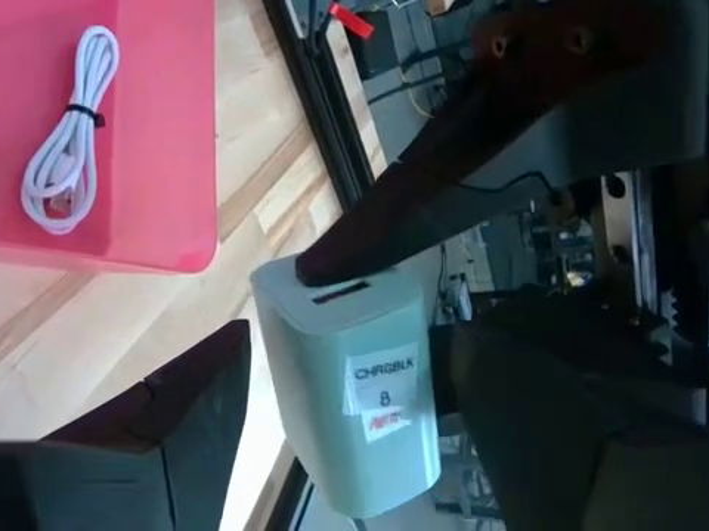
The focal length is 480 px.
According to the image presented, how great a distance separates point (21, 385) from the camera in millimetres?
202

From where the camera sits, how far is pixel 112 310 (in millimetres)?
250

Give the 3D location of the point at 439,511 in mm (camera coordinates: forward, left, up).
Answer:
(3303, -566, -1660)

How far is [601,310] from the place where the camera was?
0.14 meters

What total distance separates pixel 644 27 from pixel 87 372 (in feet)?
0.83

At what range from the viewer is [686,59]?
0.08 meters

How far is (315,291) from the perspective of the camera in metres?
0.10

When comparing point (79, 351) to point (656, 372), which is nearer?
point (656, 372)

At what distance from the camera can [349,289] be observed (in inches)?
3.92

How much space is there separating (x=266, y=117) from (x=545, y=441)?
38.8 cm

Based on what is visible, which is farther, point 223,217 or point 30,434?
point 223,217

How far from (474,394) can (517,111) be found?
63 millimetres

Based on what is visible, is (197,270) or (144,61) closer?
(197,270)

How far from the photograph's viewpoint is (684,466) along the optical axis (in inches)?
2.11

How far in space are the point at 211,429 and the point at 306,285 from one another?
1.48 inches

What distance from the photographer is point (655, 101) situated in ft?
0.28

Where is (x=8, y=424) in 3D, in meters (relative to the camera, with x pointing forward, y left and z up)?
(0.195, 0.150, -0.069)
